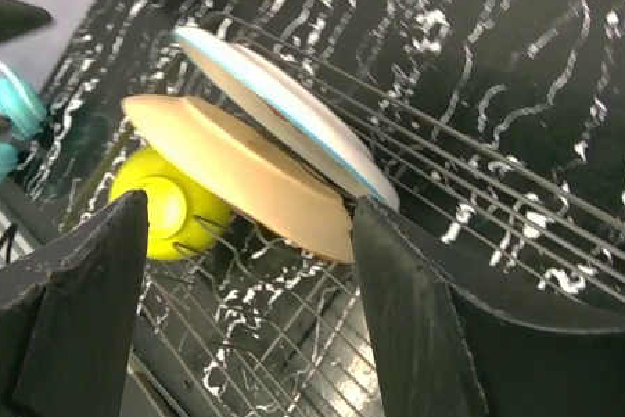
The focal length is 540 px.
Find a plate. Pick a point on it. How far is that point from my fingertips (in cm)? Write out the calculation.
Where the fingertips would meet: pixel (244, 204), depth ≈ 14.9 cm
Plate: pixel (295, 119), depth ≈ 29.3 cm
Forward = object depth - fingertip depth = 29.3 - 14.9 = 14.4 cm
Right of the fingertips ≈ 2.6 cm
Down from the fingertips ≈ -2.7 cm
Total distance = √(forward² + right² + down²) = √(14.4² + 2.6² + (-2.7)²) = 14.9 cm
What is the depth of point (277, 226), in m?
0.314
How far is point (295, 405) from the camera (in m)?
0.428
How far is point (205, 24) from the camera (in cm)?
65.3
